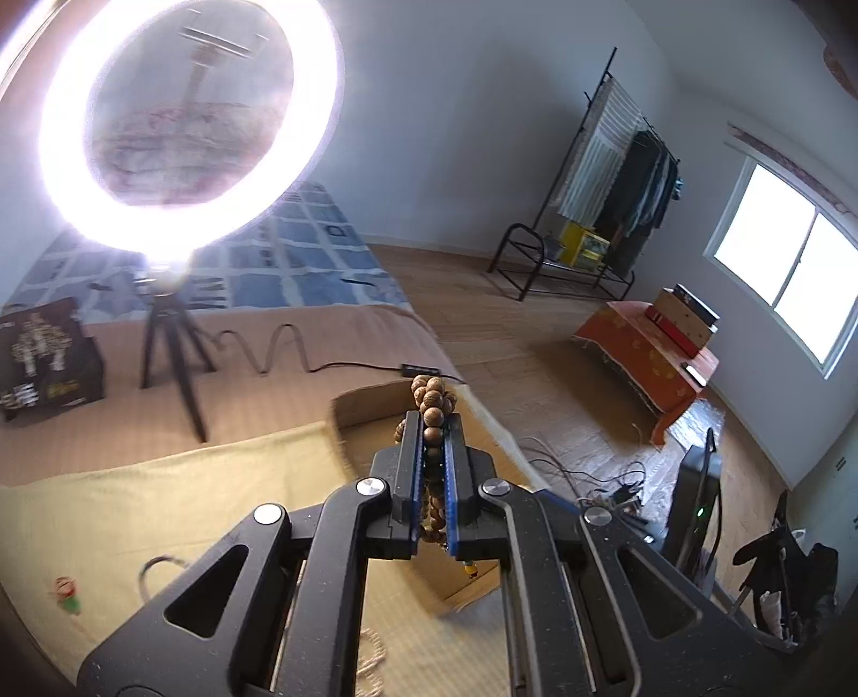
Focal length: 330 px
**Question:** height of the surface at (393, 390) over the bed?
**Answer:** 5.7 cm

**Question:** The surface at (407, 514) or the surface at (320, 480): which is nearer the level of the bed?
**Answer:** The surface at (320, 480)

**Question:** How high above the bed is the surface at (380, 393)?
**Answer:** 5.6 cm

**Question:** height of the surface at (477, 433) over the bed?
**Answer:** 4.2 cm

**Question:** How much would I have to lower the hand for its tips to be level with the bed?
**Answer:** 23.5 cm

